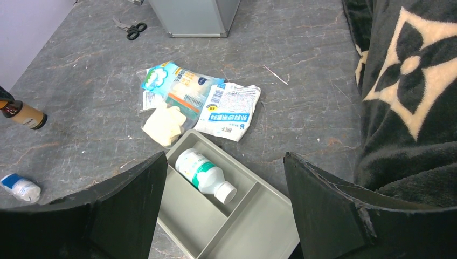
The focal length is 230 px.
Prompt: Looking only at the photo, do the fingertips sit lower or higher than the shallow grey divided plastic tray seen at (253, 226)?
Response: Higher.

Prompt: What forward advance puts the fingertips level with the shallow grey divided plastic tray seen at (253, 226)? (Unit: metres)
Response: Approx. 0.022 m.

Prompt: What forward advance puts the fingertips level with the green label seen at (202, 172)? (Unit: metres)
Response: Approx. 0.087 m.

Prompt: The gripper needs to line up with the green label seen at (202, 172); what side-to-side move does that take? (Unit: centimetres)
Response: Left by 3.5 cm.

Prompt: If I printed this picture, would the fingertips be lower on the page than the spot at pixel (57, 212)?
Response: No.

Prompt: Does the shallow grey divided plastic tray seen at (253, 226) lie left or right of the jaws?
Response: Right.

